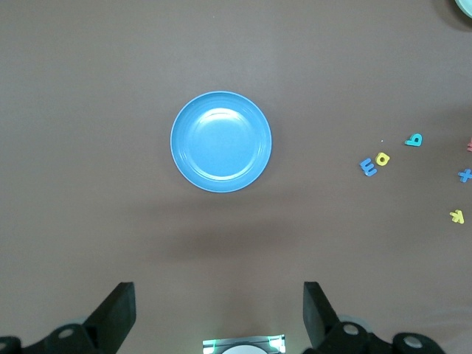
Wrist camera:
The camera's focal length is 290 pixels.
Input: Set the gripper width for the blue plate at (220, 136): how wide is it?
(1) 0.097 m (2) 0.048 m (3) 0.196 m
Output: 3
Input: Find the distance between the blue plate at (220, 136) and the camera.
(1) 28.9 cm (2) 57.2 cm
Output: 2
